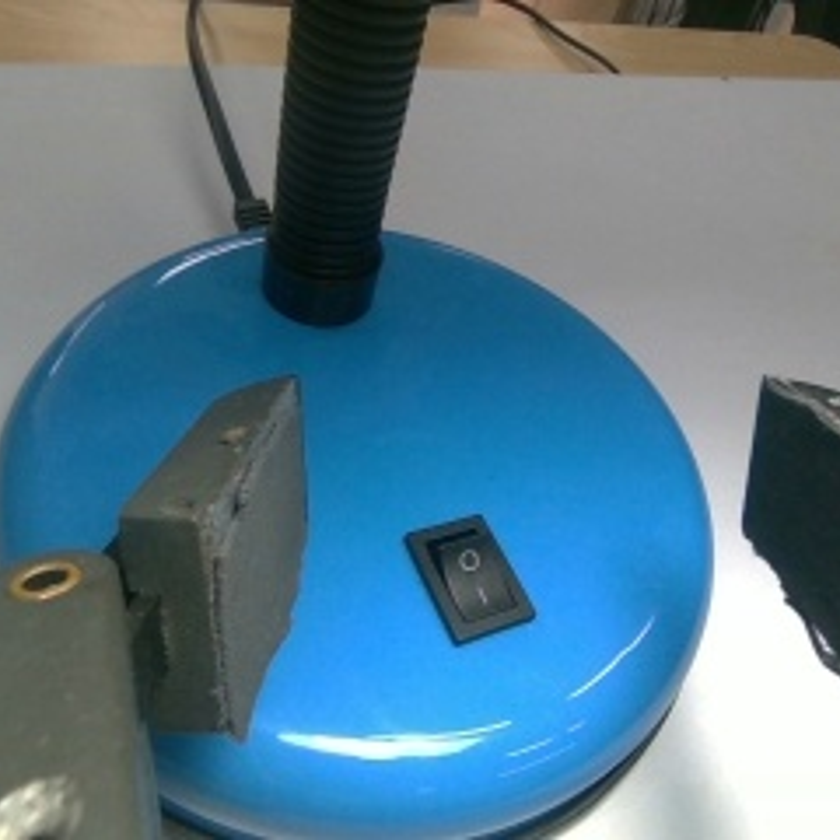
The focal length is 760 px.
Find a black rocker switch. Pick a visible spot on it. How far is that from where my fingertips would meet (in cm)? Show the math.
Where the fingertips would meet: at (519, 433), depth ≈ 11.2 cm
Black rocker switch: at (463, 568), depth ≈ 12.7 cm
Forward = object depth - fingertip depth = 12.7 - 11.2 = 1.5 cm
Right of the fingertips ≈ -0.8 cm
Down from the fingertips ≈ 2.3 cm
Distance = sqrt(forward^2 + right^2 + down^2) = sqrt(1.5^2 + (-0.8)^2 + 2.3^2) = 2.9 cm
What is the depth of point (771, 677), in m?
0.158
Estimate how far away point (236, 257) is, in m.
0.168
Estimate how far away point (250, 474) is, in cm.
7.6
